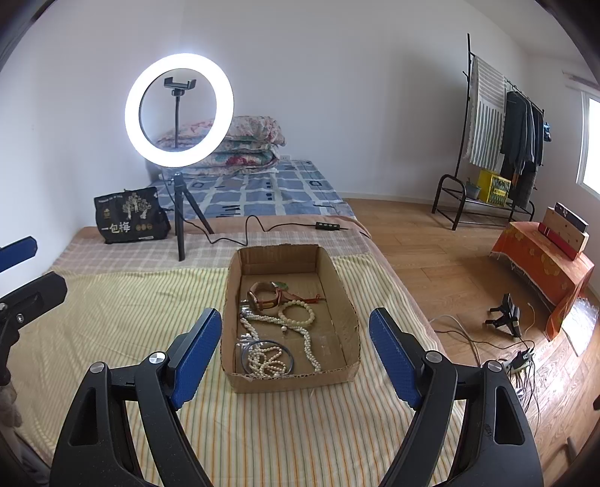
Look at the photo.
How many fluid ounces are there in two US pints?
There are 32 US fluid ounces in two US pints.
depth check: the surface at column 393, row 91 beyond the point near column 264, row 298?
yes
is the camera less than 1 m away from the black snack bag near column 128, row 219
yes
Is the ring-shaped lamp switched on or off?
The ring-shaped lamp is switched on.
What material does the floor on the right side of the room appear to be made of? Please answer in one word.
Wood
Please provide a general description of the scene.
The photo shows a bright room with white walls and a wooden floor, with an open box of jewellery on a striped cloth in the foreground between dark gripper arms. Behind it are a ring light on a tripod, a black bag and a surface with a blue patterned cover and folded bedding. On the right are a clothes rack, a low table with an orange cover and some loose cables.
